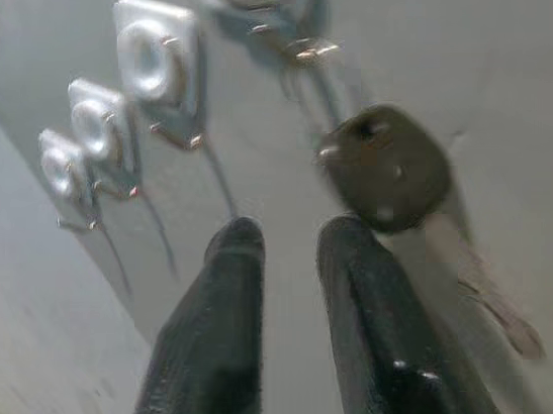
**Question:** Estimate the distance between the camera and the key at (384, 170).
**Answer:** about 108 millimeters

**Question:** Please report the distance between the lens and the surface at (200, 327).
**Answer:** about 62 millimeters

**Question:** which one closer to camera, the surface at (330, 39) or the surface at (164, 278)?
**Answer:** the surface at (330, 39)

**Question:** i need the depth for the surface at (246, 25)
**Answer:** about 136 millimeters

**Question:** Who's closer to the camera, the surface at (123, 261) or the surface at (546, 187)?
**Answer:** the surface at (546, 187)

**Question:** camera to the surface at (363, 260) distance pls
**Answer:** about 77 millimeters

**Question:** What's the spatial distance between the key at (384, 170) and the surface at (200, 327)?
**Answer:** about 67 millimeters

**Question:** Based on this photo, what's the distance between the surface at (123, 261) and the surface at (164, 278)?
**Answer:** about 40 millimeters

